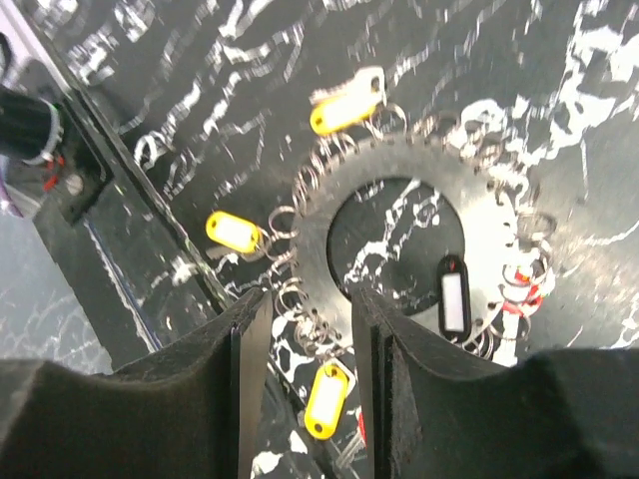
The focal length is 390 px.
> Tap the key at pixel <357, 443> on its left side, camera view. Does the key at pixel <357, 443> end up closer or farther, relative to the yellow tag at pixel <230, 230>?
farther
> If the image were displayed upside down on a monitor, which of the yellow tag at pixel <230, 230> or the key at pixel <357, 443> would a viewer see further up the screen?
the key
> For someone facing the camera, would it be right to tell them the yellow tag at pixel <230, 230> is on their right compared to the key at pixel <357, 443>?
yes
